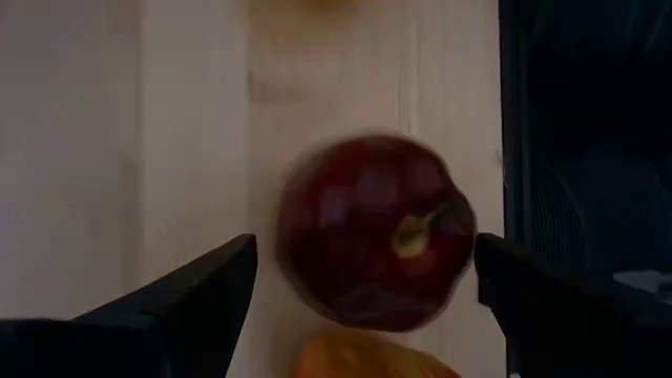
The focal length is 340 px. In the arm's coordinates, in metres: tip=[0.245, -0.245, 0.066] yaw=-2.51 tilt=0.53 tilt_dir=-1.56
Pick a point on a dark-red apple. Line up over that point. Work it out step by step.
Dark-red apple: pixel (374, 228)
Where the gripper would land: (369, 251)
Error right in the image ≈ 0.000 m
Error up in the image ≈ 0.008 m
Image right, in the arm's axes = (cos(yaw), sin(yaw)) = (cos(-2.51), sin(-2.51)) = (-0.807, -0.590)
Image up, in the arm's axes = (-sin(yaw), cos(yaw)) = (0.590, -0.807)
Move = error right × image right + error up × image up = 0.000 × (-0.807, -0.590) + 0.008 × (0.590, -0.807) = (0.005, -0.006) m
New position = tip + move = (0.245, -0.245) + (0.005, -0.006) = (0.250, -0.251) m
Length of the move = √(0.005² + (-0.006)²) = 0.008 m
Already lined up (within 0.02 m)? 0.008 < 0.02, so yes
